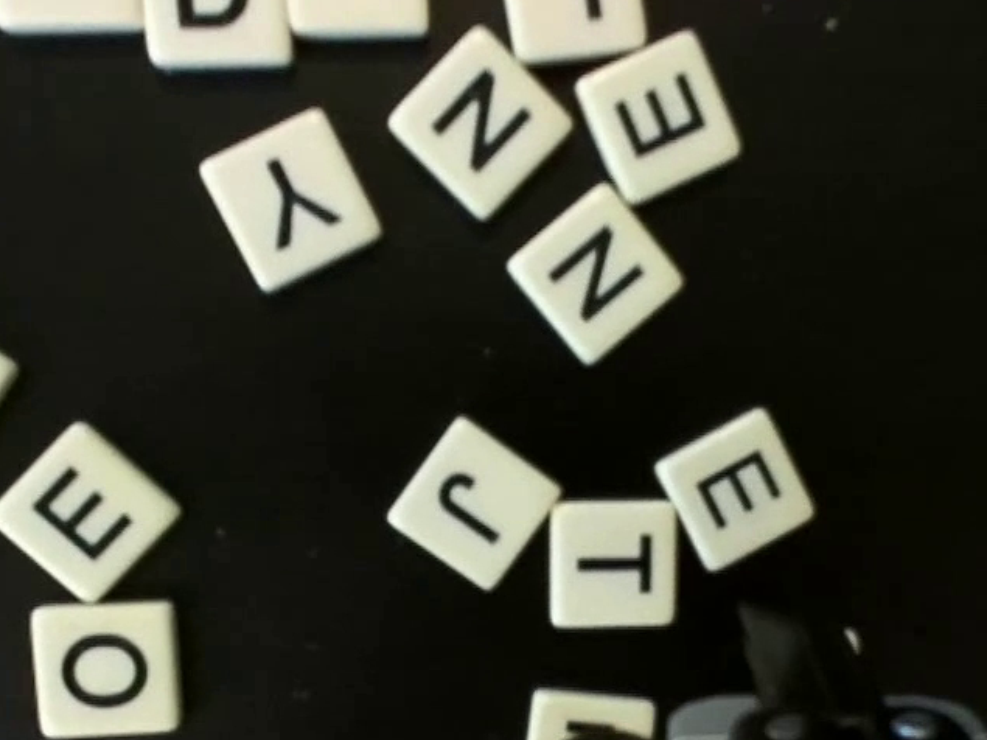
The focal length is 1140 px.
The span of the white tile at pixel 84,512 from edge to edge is 19 mm.
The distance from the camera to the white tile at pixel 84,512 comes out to 160 mm.
